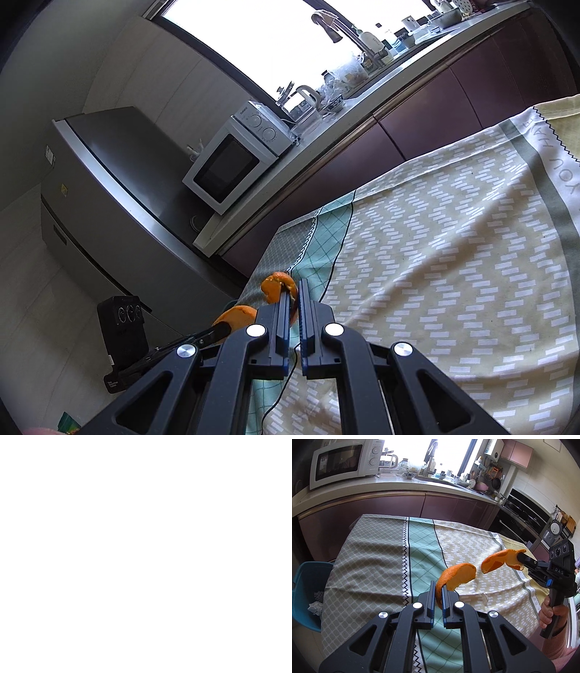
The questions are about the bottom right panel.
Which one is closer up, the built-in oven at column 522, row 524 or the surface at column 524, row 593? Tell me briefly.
The surface at column 524, row 593 is the nearer one.
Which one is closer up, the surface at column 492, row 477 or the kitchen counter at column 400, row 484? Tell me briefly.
The kitchen counter at column 400, row 484 is the nearer one.
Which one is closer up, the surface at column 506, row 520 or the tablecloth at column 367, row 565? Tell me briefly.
The tablecloth at column 367, row 565 is the nearer one.
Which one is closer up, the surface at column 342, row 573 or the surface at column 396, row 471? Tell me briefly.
The surface at column 342, row 573 is the nearer one.
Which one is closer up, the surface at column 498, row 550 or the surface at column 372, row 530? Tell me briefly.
The surface at column 372, row 530 is the nearer one.
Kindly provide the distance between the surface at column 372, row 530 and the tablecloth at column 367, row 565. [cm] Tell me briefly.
Just about 11.8 cm.
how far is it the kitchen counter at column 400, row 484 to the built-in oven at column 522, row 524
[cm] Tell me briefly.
Somewhere around 165.6 cm.
